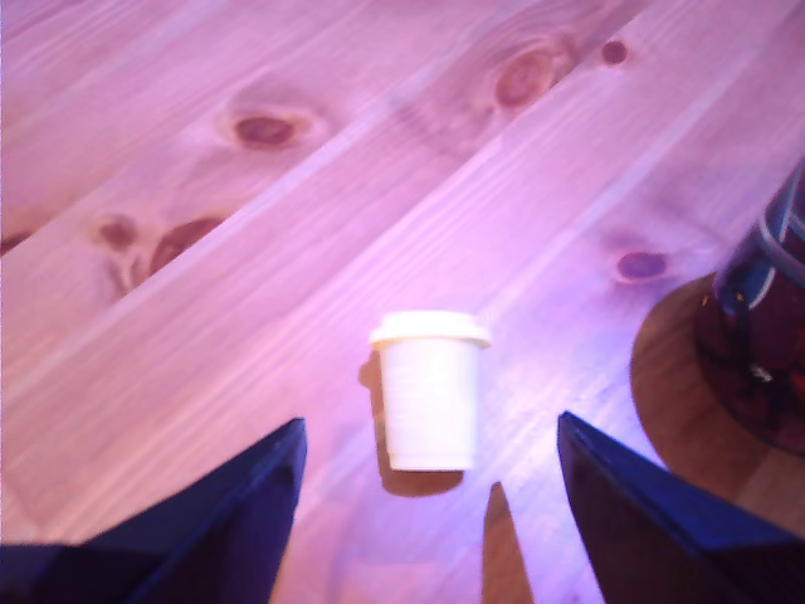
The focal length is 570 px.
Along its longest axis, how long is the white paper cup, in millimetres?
43
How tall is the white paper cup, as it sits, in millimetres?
34
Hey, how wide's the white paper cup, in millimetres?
28
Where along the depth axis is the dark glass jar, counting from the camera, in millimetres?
152
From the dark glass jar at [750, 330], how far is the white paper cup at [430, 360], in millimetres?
84
